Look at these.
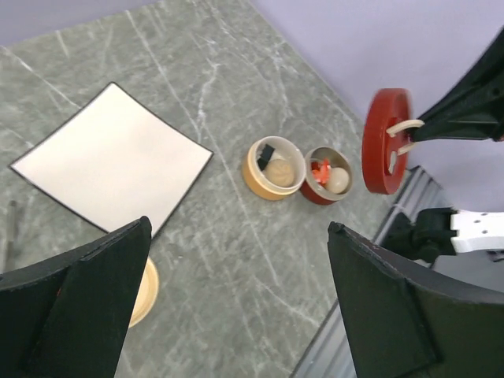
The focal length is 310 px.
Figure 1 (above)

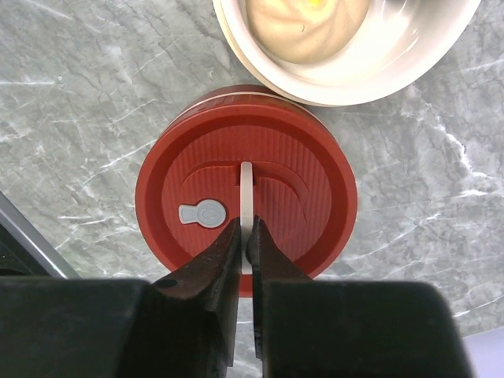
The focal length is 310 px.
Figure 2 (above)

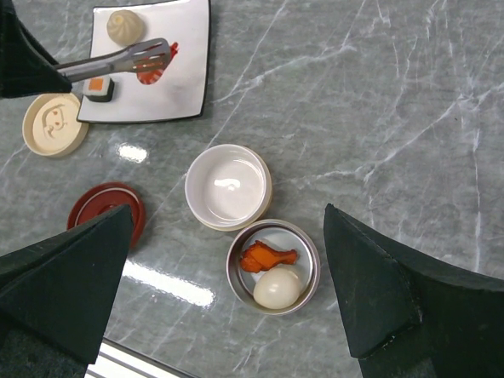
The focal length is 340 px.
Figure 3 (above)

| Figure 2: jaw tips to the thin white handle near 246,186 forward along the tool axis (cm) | 1.3 |
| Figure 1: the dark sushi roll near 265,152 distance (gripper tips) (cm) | 42.4 |
